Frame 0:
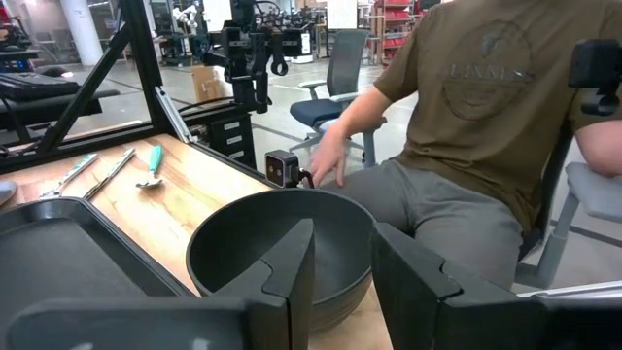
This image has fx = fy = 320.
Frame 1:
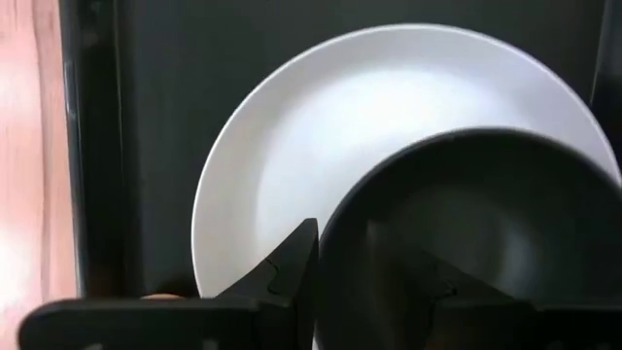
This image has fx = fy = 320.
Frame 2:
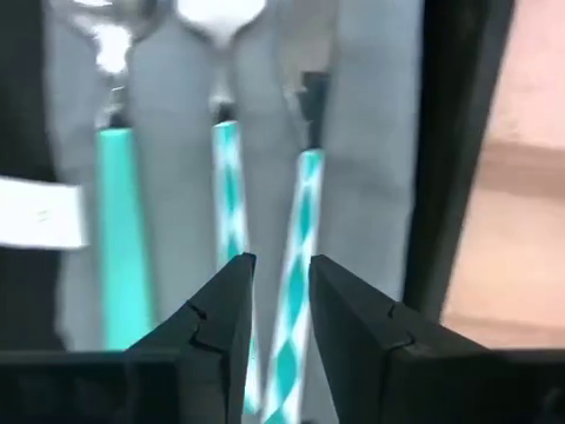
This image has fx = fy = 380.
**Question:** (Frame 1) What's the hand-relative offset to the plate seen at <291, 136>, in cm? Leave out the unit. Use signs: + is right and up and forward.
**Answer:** (-2.7, +0.6, +12.5)

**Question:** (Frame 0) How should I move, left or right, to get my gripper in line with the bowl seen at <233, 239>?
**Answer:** left

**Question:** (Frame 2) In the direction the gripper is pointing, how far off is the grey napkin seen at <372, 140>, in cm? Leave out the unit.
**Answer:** 4.3

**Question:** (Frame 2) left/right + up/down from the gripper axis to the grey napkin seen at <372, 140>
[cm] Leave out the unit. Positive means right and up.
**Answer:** (+3.3, +3.1)

